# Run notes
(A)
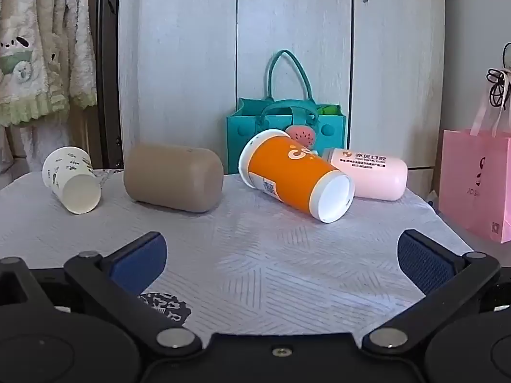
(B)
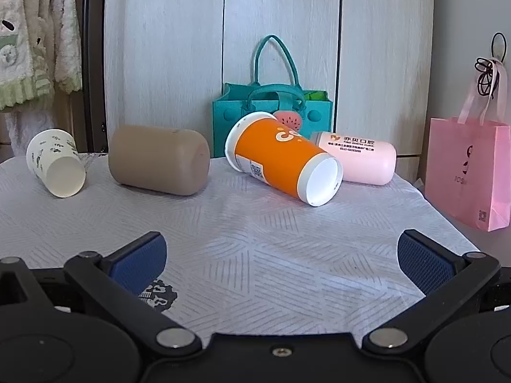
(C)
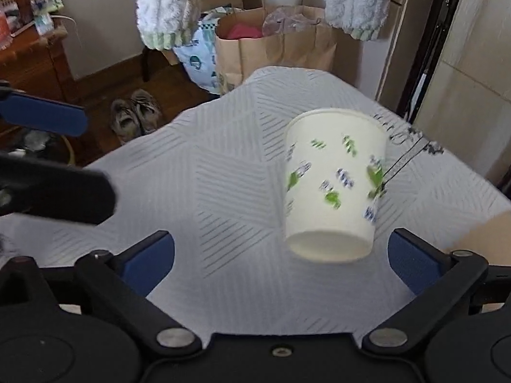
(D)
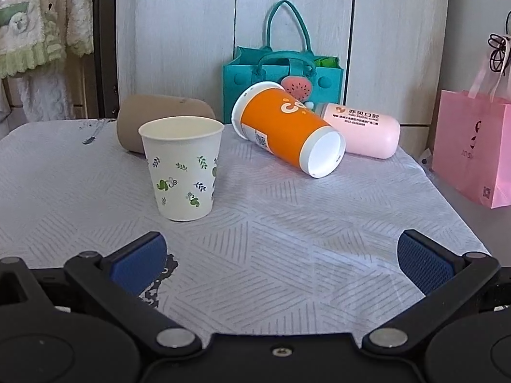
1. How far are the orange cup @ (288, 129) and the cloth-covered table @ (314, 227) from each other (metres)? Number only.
0.129
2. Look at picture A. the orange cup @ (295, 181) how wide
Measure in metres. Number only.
0.071
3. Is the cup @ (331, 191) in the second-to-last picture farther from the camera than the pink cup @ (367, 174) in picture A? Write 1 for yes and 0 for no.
0
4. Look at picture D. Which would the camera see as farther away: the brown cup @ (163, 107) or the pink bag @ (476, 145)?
pink bag
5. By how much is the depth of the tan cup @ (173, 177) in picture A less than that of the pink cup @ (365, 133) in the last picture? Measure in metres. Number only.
0.062
